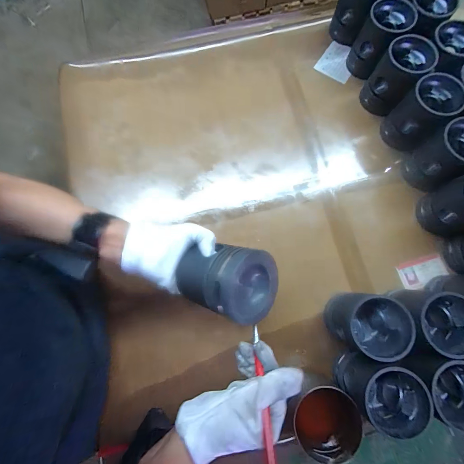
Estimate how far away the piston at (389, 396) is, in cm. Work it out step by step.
Edges: (346, 351), (421, 433)
Physical size ≈ 17.1 cm
Size in the image = √((421 − 346)² + (433 − 351)²) = 111 px
Focal length ≈ 230 px
Distance from the camera = focal length × physical size / size in the image = 230 × 17.1 / 111 = 35.4 cm
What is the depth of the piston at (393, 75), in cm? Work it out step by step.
Edges: (361, 105), (429, 40)
Physical size ≈ 20.0 cm
Size in the image = √((429 − 361)² + (105 − 40)²) = 94 px
Distance from the camera = focal length × physical size / size in the image = 230 × 20.0 / 94 = 48.9 cm
